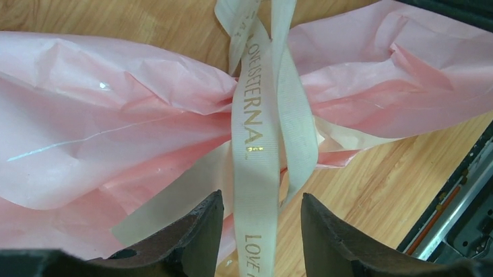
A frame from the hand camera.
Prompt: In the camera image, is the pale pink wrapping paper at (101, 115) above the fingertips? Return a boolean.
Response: True.

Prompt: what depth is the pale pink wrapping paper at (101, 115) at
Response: Approximately 0.165 meters.

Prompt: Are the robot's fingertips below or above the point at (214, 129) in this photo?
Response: Below.

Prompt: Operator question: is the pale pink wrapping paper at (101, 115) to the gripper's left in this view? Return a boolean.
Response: True

